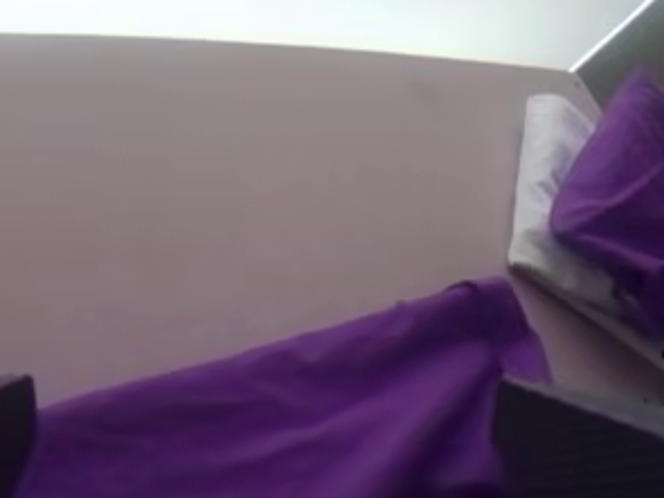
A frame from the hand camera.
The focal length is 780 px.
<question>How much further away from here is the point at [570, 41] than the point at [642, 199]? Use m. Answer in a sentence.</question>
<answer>Taking the point at [642, 199] as the reference, the point at [570, 41] is farther away by 0.515 m.</answer>
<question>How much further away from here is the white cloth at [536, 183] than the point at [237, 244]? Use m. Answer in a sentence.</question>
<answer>Taking the point at [237, 244] as the reference, the white cloth at [536, 183] is farther away by 0.181 m.</answer>
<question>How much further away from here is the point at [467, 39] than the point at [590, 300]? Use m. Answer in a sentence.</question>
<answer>Taking the point at [590, 300] as the reference, the point at [467, 39] is farther away by 0.347 m.</answer>
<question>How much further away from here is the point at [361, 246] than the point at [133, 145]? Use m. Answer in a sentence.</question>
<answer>Taking the point at [133, 145] as the reference, the point at [361, 246] is farther away by 0.068 m.</answer>
